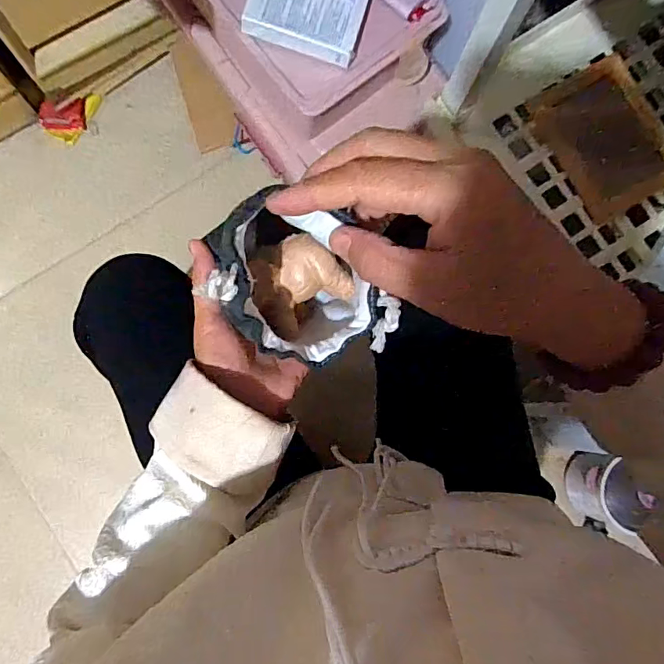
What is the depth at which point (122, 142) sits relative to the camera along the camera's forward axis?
1066 mm

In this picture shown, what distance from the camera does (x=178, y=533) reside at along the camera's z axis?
0.320 metres

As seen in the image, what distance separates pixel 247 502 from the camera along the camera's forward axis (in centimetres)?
34.1

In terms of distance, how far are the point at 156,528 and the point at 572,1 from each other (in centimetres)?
81.0

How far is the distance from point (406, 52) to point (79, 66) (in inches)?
25.09

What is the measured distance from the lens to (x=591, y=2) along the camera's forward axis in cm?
72.3

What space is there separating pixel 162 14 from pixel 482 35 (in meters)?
0.686

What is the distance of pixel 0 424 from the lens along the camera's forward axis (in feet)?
2.988

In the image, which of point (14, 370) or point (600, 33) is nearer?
point (600, 33)

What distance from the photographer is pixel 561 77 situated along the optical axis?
70.7 cm

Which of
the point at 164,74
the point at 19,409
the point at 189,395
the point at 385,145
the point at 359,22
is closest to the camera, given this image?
the point at 385,145

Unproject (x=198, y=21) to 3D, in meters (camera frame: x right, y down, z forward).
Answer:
(-0.192, -0.428, 0.726)

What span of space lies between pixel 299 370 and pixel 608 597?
0.229 meters

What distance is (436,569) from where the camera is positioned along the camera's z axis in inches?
9.05

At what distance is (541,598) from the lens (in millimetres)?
206

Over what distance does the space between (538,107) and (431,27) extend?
17.4cm

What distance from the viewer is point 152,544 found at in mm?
313

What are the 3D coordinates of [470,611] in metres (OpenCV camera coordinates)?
(0.057, 0.117, 0.198)

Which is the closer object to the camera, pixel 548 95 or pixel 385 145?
pixel 385 145

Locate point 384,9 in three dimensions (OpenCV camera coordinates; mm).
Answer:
(60, -400, 674)

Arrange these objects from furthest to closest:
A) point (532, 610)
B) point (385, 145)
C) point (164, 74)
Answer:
point (164, 74)
point (385, 145)
point (532, 610)

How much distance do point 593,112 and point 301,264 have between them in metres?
0.567
